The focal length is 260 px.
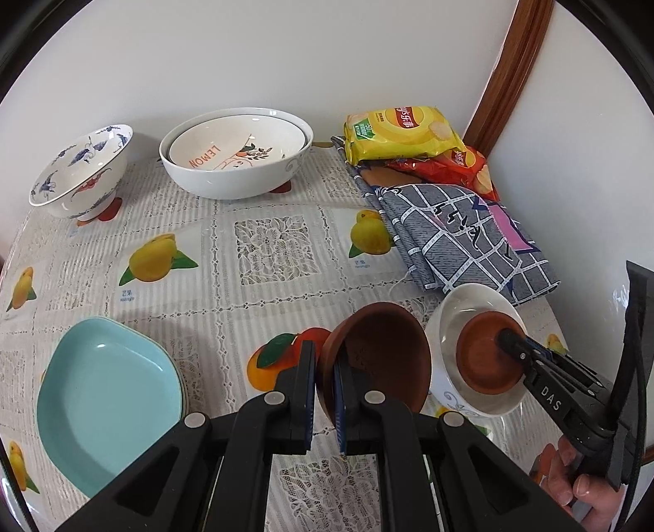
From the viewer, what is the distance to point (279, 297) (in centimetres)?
23.3

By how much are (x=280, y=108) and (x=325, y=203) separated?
0.681 ft

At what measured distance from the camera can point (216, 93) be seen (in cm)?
30.8

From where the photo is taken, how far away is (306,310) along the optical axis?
0.757ft

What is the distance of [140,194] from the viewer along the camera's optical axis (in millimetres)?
280

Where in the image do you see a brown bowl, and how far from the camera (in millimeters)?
[380,356], 133 millimeters

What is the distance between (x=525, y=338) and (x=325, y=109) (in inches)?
17.47

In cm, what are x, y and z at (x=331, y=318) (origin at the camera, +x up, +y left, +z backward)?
(-4.8, -0.4, -23.1)

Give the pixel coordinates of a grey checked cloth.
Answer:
(459, 239)

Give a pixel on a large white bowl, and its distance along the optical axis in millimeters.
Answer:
(238, 160), 331 millimeters

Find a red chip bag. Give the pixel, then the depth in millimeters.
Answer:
(463, 166), 362 millimeters

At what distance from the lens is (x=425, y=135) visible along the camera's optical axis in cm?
32.6

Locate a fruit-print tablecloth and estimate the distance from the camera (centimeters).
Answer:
(268, 243), 26.6 centimeters

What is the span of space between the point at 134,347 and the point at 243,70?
15.47 inches

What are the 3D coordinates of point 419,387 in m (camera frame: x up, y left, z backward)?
(-0.063, -0.049, -0.118)

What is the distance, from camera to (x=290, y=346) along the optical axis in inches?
8.19

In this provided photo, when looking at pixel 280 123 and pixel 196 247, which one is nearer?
pixel 196 247

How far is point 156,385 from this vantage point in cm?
15.1

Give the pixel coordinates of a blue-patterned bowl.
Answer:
(82,172)

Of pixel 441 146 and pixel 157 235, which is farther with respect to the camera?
pixel 441 146

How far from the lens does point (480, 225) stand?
1.032 feet

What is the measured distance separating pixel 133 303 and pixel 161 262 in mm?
52
